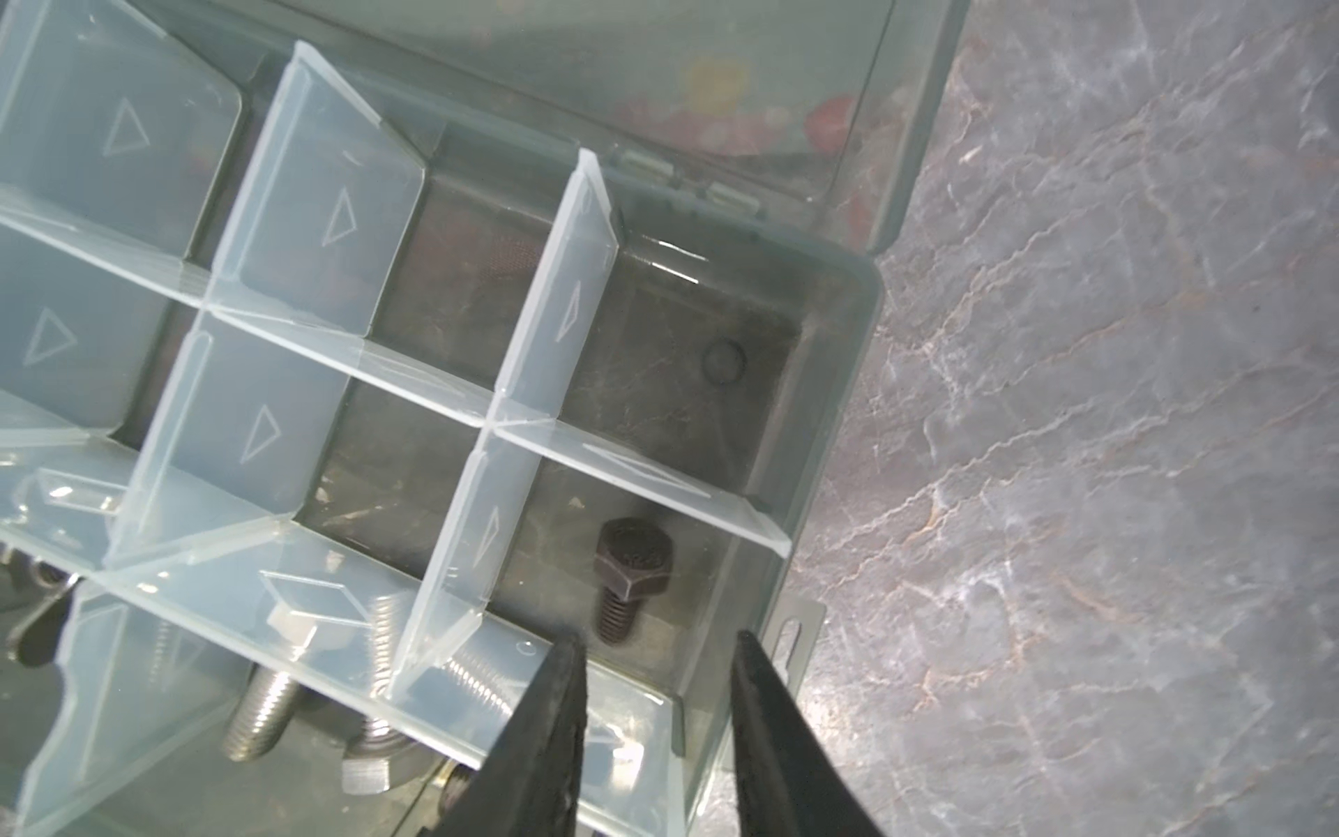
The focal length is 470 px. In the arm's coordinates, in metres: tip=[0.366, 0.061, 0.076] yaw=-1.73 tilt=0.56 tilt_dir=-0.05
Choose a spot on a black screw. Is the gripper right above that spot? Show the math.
Black screw: pixel (648, 565)
Going straight down, the gripper lands at: (663, 589)
Gap right in the picture: about -0.004 m
Gap up in the picture: about 0.007 m
Picture right, in the arm's axes = (cos(yaw), sin(yaw)) = (cos(-1.73), sin(-1.73)) = (-0.159, -0.987)
Picture up, in the arm's axes = (-sin(yaw), cos(yaw)) = (0.987, -0.159)
Move = gap right * picture right + gap up * picture up = -0.004 * (-0.159, -0.987) + 0.007 * (0.987, -0.159) = (0.008, 0.003) m
Target = tip + move = (0.366, 0.061) + (0.008, 0.003) = (0.374, 0.064) m
Distance to move = sqrt(0.008^2 + 0.003^2) = 0.009 m
Lined up (within 0.02 m)? 0.009 < 0.02, so yes
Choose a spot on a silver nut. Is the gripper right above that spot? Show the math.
Silver nut: pixel (379, 765)
Going straight down, the gripper lands at: (663, 589)
Gap right in the picture: about -0.081 m
Gap up in the picture: about -0.043 m
Picture right, in the arm's axes = (cos(yaw), sin(yaw)) = (cos(-1.73), sin(-1.73)) = (-0.159, -0.987)
Picture up, in the arm's axes = (-sin(yaw), cos(yaw)) = (0.987, -0.159)
Move = gap right * picture right + gap up * picture up = -0.081 * (-0.159, -0.987) + (-0.043) * (0.987, -0.159) = (-0.030, 0.087) m
Target = tip + move = (0.366, 0.061) + (-0.030, 0.087) = (0.336, 0.148) m
Distance to move = sqrt((-0.030)^2 + 0.087^2) = 0.092 m
Lined up (within 0.02 m)? 0.092 >= 0.02, so no
